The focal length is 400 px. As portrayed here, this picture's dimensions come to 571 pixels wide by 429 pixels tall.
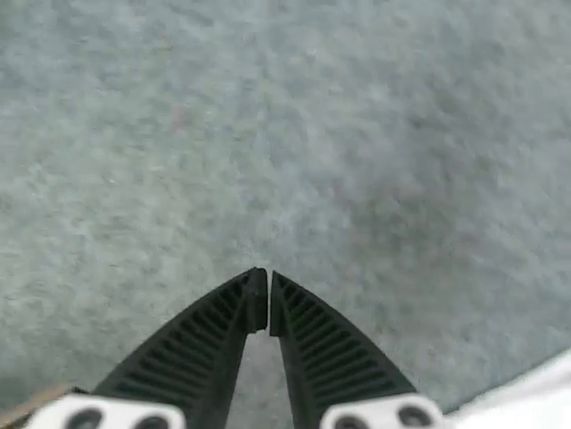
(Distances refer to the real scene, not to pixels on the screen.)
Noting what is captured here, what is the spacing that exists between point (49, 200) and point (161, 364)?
0.564 feet

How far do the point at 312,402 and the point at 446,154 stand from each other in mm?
213

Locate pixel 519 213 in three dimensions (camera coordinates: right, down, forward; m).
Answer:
(0.152, -0.001, 0.273)

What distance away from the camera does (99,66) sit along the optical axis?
214mm

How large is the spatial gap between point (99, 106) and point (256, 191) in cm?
9.6

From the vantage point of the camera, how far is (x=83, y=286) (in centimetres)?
22.8

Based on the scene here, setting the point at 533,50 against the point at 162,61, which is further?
the point at 533,50

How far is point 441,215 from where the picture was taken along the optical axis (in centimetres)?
26.2

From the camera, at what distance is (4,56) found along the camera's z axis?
205 mm

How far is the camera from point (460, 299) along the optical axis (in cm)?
27.4

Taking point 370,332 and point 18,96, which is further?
point 370,332

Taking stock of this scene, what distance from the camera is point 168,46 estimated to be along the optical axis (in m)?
0.22

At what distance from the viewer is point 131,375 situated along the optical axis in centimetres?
8.3

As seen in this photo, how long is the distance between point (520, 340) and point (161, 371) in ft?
0.93

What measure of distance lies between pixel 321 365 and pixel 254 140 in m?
0.16

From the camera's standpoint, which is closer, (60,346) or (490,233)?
(60,346)

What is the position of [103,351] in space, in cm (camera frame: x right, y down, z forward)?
(-11.1, 7.9, 23.5)

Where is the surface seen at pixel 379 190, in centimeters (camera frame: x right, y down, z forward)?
(5.4, -1.5, 25.2)

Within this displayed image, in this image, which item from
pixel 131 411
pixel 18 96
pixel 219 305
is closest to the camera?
pixel 131 411

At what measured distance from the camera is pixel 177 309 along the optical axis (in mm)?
238

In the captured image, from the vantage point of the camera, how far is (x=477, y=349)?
282mm

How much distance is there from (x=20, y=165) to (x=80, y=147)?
32mm

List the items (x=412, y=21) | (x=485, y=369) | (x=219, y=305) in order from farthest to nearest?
(x=485, y=369) → (x=412, y=21) → (x=219, y=305)
